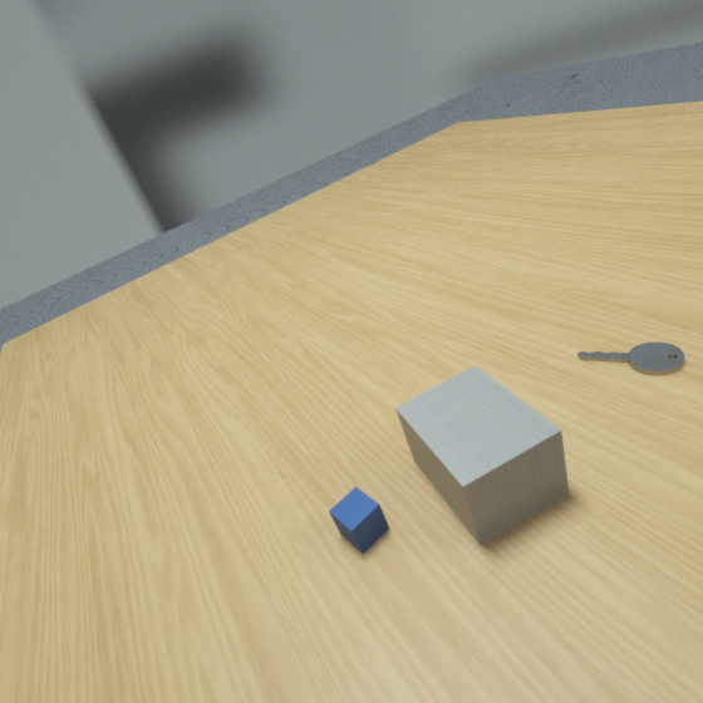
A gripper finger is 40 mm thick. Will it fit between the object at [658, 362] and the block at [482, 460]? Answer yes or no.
yes
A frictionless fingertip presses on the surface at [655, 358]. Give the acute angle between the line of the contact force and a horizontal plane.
~90 deg
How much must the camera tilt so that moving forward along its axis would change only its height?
~59 deg
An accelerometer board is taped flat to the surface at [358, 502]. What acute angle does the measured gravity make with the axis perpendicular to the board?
~0 deg
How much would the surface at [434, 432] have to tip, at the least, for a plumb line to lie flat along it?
~90 deg
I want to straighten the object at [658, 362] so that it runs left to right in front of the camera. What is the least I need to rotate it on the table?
~12 deg
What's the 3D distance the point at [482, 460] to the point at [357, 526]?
~68 mm
